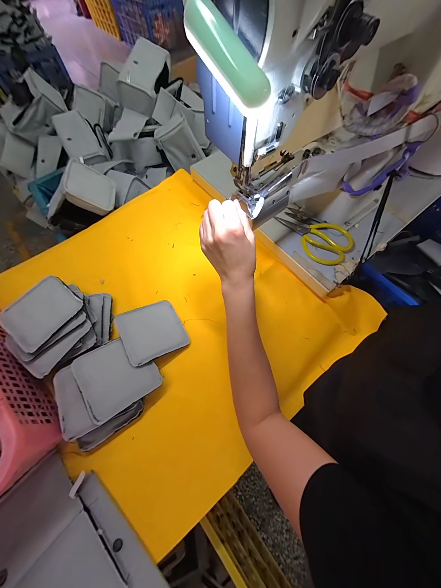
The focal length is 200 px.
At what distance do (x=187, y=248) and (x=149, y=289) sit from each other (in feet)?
0.518

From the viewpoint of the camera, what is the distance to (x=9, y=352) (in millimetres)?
379

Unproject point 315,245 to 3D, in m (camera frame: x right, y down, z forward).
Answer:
(0.228, -0.115, 0.478)

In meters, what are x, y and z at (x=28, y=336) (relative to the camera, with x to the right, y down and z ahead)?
(-0.361, 0.079, 0.376)

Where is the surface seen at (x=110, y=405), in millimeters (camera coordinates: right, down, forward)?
(-193, 195, 351)

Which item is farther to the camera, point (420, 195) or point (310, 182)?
point (420, 195)

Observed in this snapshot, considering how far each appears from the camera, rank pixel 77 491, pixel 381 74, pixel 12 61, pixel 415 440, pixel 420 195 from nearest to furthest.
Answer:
pixel 415 440 < pixel 381 74 < pixel 77 491 < pixel 420 195 < pixel 12 61

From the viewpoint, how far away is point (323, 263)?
457 mm

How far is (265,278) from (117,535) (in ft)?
1.796

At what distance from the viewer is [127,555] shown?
305mm

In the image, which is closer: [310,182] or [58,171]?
[310,182]

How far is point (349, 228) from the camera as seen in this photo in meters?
0.491

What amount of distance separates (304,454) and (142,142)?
0.975 meters

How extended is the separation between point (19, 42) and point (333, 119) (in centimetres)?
252.8

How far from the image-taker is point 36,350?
1.203 feet

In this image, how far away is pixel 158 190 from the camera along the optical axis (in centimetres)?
64.9

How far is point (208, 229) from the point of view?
0.285 m

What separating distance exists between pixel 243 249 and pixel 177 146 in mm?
659

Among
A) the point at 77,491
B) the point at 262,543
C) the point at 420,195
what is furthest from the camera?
the point at 262,543

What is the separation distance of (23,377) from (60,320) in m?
0.114

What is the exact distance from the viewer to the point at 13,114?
78.3 centimetres

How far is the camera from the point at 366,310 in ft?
1.521

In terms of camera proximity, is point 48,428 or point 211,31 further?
point 48,428
